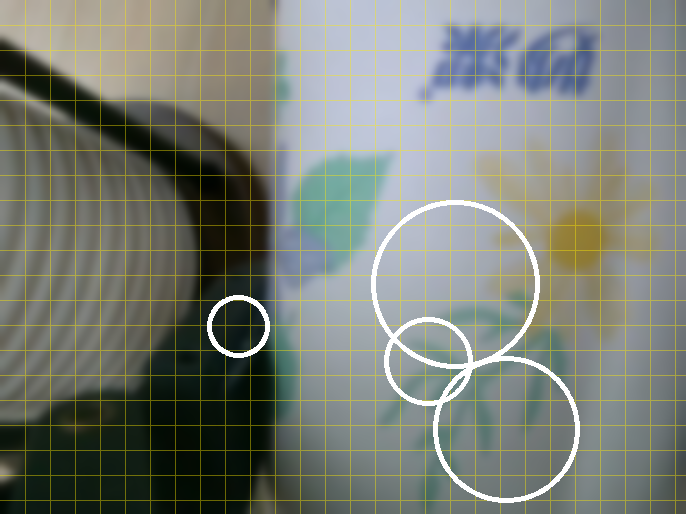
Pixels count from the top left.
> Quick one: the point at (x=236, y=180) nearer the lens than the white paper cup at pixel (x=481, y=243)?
no
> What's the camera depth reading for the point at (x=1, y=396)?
Somewhere near 12.1 centimetres.
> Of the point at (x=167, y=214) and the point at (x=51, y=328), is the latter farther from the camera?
no
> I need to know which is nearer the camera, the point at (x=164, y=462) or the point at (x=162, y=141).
the point at (x=164, y=462)
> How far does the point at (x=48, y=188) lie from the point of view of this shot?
Looks like 11.5 centimetres.
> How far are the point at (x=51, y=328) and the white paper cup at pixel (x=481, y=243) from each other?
Close to 9.9 centimetres.
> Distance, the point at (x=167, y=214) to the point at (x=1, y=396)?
They're about 5.2 centimetres apart.
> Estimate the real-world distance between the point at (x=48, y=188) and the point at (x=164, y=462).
Somewhere around 7.0 centimetres.
